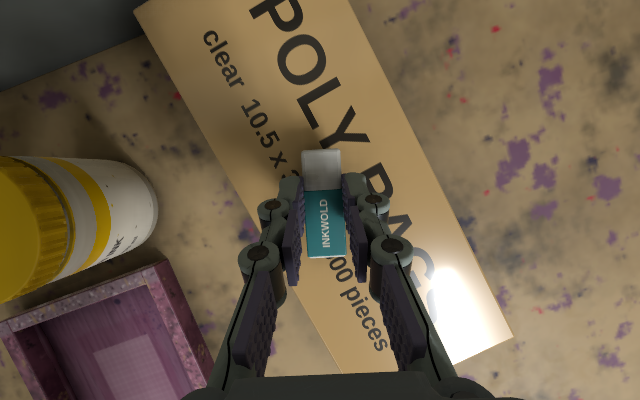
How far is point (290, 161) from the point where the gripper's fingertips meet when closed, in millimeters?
55

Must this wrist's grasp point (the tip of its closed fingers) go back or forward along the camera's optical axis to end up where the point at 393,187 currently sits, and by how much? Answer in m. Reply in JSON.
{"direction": "forward", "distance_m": 0.041}

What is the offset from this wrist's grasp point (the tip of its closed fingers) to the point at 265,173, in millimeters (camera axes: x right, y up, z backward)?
(-39, 23, -42)

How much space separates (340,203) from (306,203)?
19 millimetres

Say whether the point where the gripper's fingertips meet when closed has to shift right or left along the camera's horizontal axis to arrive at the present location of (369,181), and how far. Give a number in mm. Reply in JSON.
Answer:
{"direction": "right", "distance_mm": 31}

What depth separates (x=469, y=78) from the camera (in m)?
0.229

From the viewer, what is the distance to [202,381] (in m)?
0.242

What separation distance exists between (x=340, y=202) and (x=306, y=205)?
0.019 metres

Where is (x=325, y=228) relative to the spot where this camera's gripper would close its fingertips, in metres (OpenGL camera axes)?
(0.001, -0.012, -0.011)

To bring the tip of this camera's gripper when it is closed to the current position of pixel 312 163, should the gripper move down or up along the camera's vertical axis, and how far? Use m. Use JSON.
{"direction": "up", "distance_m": 0.025}

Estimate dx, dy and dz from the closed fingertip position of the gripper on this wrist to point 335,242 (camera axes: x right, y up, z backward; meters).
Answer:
(0.007, -0.020, -0.012)

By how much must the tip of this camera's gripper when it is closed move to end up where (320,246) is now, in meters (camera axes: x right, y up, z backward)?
(-0.002, -0.022, -0.012)

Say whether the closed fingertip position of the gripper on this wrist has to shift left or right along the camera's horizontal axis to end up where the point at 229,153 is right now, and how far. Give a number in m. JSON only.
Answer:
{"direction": "left", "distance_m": 0.063}

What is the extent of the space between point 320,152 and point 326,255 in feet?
0.191

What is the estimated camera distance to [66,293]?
25.8 centimetres

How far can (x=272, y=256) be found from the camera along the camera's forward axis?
94 millimetres

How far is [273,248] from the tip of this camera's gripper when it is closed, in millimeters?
48

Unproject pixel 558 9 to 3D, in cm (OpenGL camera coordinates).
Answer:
(19.8, 15.8, -22.2)

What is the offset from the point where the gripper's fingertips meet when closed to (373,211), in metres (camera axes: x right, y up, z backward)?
(0.021, 0.000, 0.024)

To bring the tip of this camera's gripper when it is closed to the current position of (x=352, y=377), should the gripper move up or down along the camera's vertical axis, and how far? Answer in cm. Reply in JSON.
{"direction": "down", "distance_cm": 2.9}
